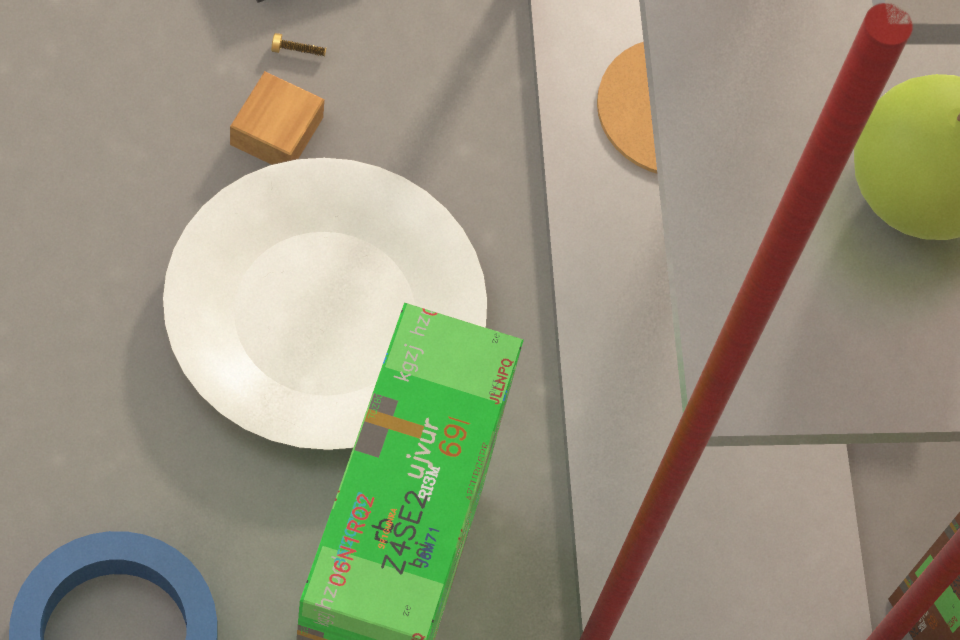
**Judge whether the bolt near column 295, row 46 lies more than 9.2 feet away from the camera. (Y/N)**
N

**More than 3 feet between the camera and the block near column 276, row 120? (Y/N)**
Y

**what depth is the plate near column 310, row 292 at
Answer in feet. Round it.**
4 feet

**Estimate how far from the lens point column 446, row 552 is. Answer in feet. Round it.**
3 feet

